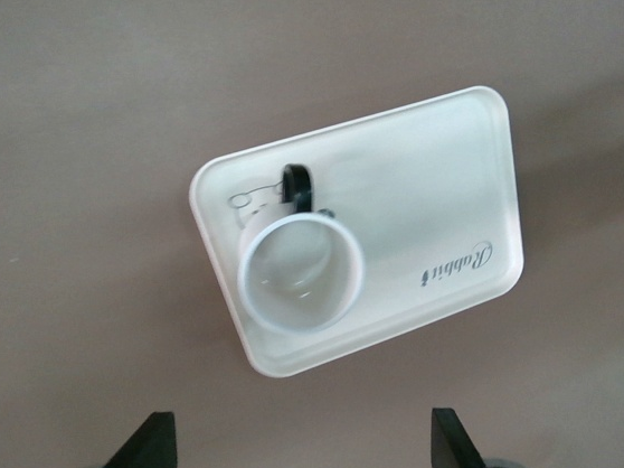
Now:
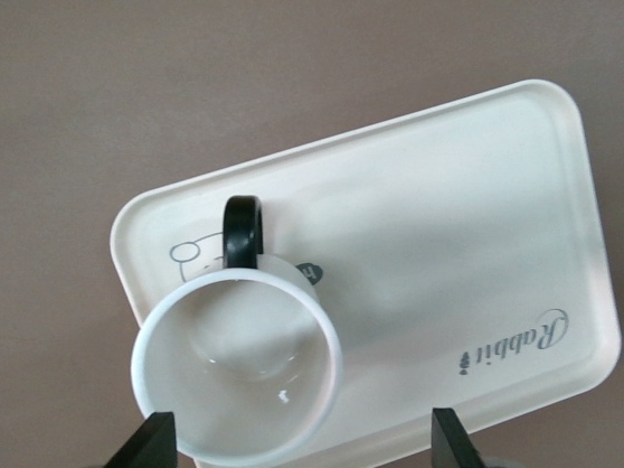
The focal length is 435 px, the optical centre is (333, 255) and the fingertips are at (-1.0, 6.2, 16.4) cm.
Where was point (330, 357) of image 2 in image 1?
[357, 269]
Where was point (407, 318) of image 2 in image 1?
[389, 248]
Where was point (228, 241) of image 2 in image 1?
[297, 193]
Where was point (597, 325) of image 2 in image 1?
[510, 252]
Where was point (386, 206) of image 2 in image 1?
[379, 170]
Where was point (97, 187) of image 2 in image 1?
[177, 153]
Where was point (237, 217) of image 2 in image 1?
[302, 178]
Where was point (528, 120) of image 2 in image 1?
[474, 113]
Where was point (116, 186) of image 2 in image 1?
[188, 153]
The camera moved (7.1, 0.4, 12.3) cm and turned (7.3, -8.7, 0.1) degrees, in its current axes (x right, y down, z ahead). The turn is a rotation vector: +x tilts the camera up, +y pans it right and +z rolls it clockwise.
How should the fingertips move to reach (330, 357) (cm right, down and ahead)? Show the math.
In image 1: (357, 269)
Lens distortion: small
Without the rotation = (357, 269) rotated by (-7.3, 8.7, -0.1) degrees = (425, 326)
Disparity in x = 425 - 330 = 95 px
Pixels from centre = 425 - 333 = 92 px
Depth = (focal length * move right - pixels from centre * move ahead) / disparity = (435 * 7.1 - 92 * 12.3) / 95 = (3088.5 - 1131.6) / 95 = 1956.9 / 95 = 20.6 cm
Right of the camera = (x - centre x) * depth / focal length = (330 - 333) * 20.6 / 435 = -0.1 cm
Down from the camera = (y - centre y) * depth / focal length = (357 - 255) * 20.6 / 435 = 4.8 cm
Offset = (right, down, depth) - fingertips = (-0.1, 4.8, 20.6) - (-1.0, 6.2, 16.4) = (0.9, -1.4, 4.2) cm
Between the fingers? no
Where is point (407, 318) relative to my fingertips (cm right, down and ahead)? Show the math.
In image 1: (389, 248)
Lens distortion: small
Without the rotation = (389, 248) rotated by (-7.3, 8.7, -0.1) degrees = (459, 304)
Disparity in x = 459 - 407 = 52 px
Pixels from centre = 459 - 333 = 126 px
Depth = (focal length * move right - pixels from centre * move ahead) / disparity = (435 * 7.1 - 126 * 12.3) / 52 = (3088.5 - 1549.8) / 52 = 1538.7 / 52 = 29.6 cm
Right of the camera = (x - centre x) * depth / focal length = (407 - 333) * 29.6 / 435 = 5.0 cm
Down from the camera = (y - centre y) * depth / focal length = (318 - 255) * 29.6 / 435 = 4.3 cm
Offset = (right, down, depth) - fingertips = (5.0, 4.3, 29.6) - (-1.0, 6.2, 16.4) = (6.0, -1.9, 13.2) cm
Between the fingers? no
